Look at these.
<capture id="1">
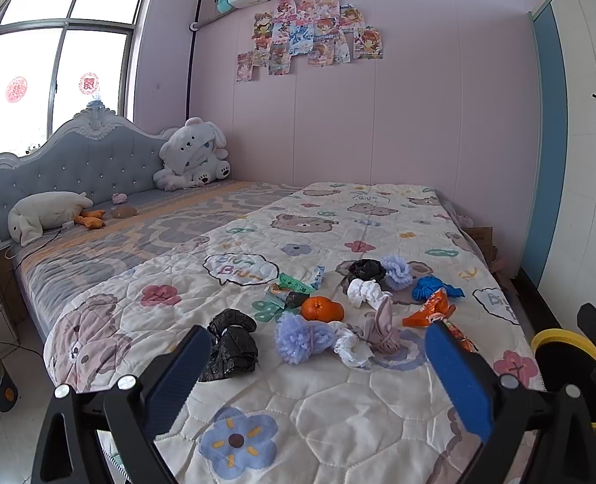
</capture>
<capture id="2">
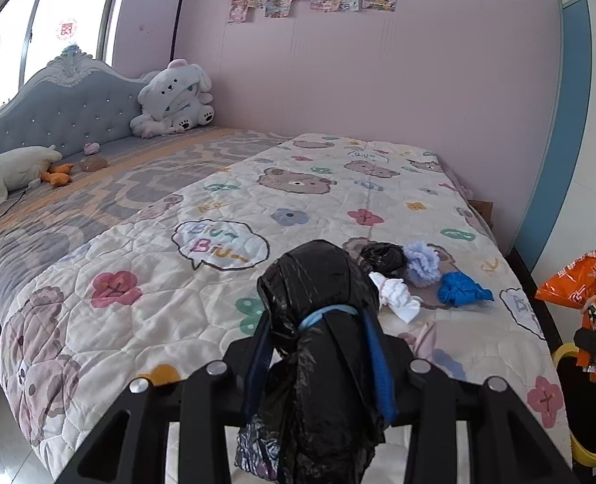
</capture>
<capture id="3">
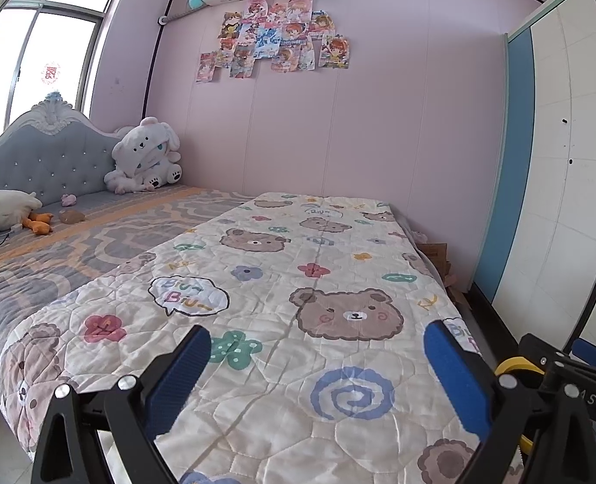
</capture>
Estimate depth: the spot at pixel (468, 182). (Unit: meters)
Roughly 1.528 metres.

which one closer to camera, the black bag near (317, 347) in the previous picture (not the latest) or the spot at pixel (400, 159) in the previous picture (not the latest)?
The black bag near (317, 347) in the previous picture (not the latest) is closer.

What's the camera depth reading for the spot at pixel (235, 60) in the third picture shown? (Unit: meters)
Estimated at 1.693 metres.

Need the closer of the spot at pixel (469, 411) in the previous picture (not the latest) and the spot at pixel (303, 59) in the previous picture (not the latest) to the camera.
The spot at pixel (469, 411) in the previous picture (not the latest) is the nearer one.

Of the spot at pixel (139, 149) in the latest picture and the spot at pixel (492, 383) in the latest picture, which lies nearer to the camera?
The spot at pixel (492, 383) in the latest picture is closer.

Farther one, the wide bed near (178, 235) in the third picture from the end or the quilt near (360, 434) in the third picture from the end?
My answer is the wide bed.

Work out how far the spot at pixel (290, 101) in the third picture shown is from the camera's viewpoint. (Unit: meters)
Maybe 1.710 metres.

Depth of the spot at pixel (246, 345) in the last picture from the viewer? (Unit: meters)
The depth is 0.396 metres.

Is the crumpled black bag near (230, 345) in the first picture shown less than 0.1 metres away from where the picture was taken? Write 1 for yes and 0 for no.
0

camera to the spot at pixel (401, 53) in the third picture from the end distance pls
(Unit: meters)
Around 1.394 metres.

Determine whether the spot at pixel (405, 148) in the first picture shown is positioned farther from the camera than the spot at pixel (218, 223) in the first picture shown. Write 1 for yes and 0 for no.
1

